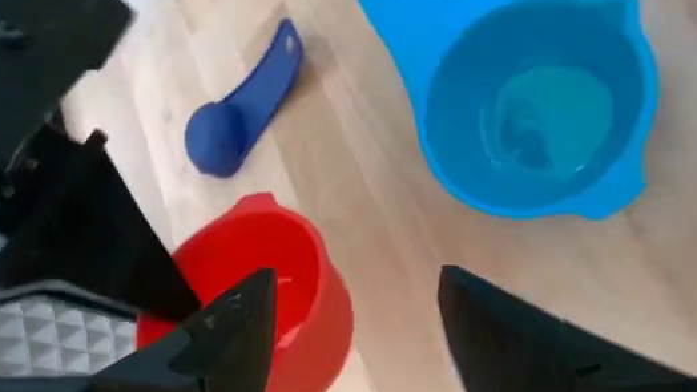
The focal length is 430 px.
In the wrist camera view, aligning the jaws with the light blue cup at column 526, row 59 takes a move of 6.3 cm right and 5.5 cm up.
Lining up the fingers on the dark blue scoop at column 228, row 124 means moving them 7.3 cm left and 1.5 cm up.
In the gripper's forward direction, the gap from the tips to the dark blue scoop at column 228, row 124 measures 18.8 cm.
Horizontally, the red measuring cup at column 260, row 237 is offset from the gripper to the left.
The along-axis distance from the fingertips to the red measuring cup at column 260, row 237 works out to 6.4 cm.
